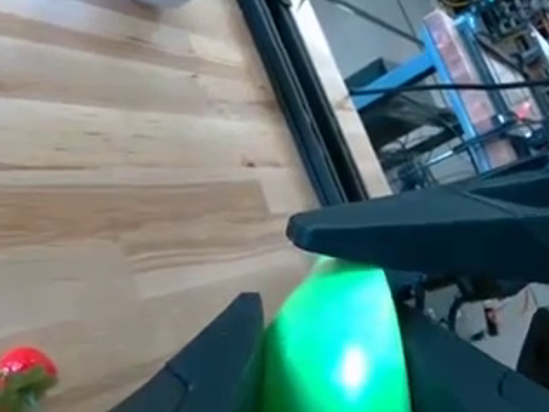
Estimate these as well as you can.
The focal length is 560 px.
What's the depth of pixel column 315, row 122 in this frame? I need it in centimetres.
~58.6 centimetres
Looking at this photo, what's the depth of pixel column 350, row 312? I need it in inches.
~3.4 inches
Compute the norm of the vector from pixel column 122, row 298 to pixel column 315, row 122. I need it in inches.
~12.7 inches
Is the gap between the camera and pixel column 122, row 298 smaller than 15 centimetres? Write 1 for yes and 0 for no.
0
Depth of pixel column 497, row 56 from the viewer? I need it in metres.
~1.928 metres
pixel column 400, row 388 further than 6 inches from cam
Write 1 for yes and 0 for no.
0
